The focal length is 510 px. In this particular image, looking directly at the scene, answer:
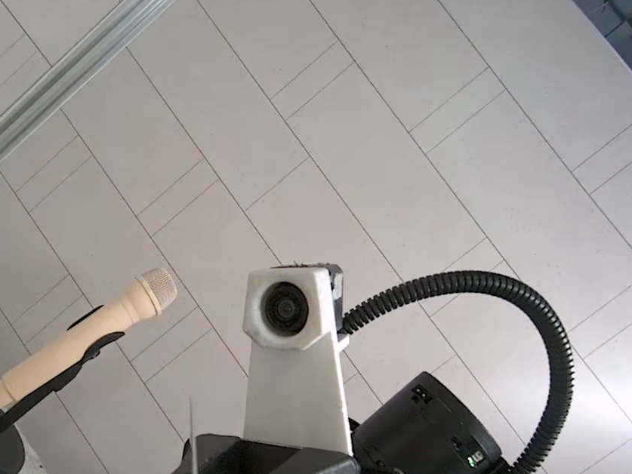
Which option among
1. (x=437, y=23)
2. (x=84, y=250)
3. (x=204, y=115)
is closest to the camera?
(x=84, y=250)

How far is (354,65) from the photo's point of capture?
32.38 inches

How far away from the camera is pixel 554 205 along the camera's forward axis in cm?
80.8

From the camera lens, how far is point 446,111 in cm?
82.1

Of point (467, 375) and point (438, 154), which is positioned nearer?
point (467, 375)

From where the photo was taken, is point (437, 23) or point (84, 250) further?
point (437, 23)

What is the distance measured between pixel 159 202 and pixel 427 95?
0.405m

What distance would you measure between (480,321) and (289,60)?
1.456 feet

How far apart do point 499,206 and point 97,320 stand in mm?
568

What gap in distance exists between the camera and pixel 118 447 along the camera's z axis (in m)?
0.676

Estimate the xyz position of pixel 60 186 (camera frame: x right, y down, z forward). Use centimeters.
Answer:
(-39.4, -7.6, 74.3)

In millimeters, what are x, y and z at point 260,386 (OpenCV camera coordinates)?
(-25, 62, 217)

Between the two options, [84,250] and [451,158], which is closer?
[84,250]

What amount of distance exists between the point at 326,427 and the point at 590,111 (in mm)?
753

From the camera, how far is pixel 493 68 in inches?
33.02

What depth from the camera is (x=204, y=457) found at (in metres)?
0.175

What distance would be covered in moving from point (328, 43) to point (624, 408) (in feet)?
2.028

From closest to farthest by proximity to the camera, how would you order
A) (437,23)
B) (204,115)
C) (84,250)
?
(84,250)
(204,115)
(437,23)

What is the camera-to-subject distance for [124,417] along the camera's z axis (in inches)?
27.00

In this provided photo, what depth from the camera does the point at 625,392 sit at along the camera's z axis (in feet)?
2.512

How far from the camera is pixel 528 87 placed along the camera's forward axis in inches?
32.97

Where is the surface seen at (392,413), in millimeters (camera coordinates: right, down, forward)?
(41, 93, 287)

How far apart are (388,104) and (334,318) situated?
0.633 meters
